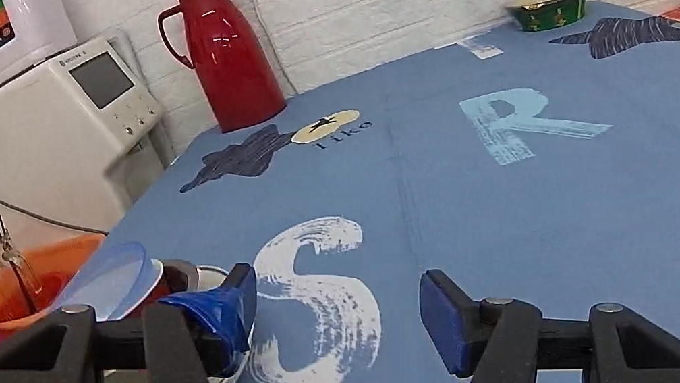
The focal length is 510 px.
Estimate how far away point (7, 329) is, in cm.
64.9
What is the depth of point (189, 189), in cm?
70.9
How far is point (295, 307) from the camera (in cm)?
36.3
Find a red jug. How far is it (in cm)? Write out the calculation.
Position in the image: (228, 59)
Endpoints: (190, 68), (256, 36)
Apparent span = √((256 - 190)² + (68 - 36)²) = 73 px
Real span ≈ 13.9 cm
Depth = focal length · real span / apparent span = 510 · 13.9 / 73 = 97.1 cm
